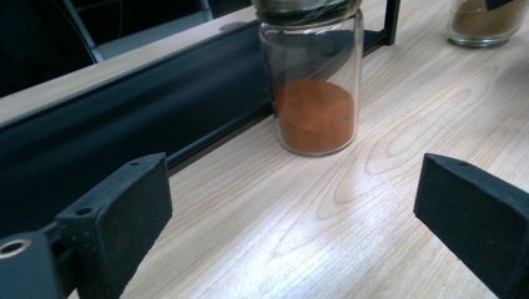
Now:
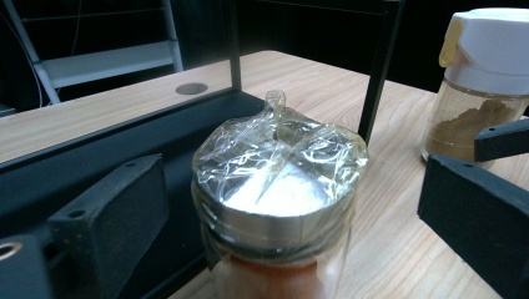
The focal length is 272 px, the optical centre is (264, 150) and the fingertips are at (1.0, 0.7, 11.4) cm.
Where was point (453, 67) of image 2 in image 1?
out of view
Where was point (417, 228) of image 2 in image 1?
[437, 82]
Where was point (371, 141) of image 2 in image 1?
[398, 35]
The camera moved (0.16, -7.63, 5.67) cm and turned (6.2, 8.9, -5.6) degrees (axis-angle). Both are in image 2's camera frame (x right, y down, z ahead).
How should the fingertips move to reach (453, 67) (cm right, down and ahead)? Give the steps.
Match in image 1: out of view, so can't triangulate
Estimated depth: about 22.2 cm
Right of the camera: about 15.6 cm
Down from the camera: about -6.8 cm
Offset = (right, down, depth) - fingertips = (15.6, -6.8, 22.2) - (1.0, 0.7, 11.4) = (14.6, -7.5, 10.8) cm
Between the fingers? no
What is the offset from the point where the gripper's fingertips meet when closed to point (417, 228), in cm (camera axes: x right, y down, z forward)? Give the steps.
Match in image 1: (437, 82)
Lens distortion: small
Corrected for the turn = (437, 82) rotated by (-6.2, -8.9, 5.6) degrees = (384, 130)
Disparity in y = 130 - 228 = -98 px
Pixels from centre = 130 - 150 = -20 px
Depth = (focal length * move down - pixels from centre * move ahead) / disparity = (272 * (-7.63) - (-20) * 5.67) / (-98) = (-2075.36 - (-113.4)) / (-98) = -1961.96 / (-98) = 20.0 cm
Right of the camera: about 11.3 cm
Down from the camera: about 5.9 cm
Offset = (right, down, depth) - fingertips = (11.3, 5.9, 20.0) - (1.0, 0.7, 11.4) = (10.3, 5.2, 8.6) cm
Between the fingers? no
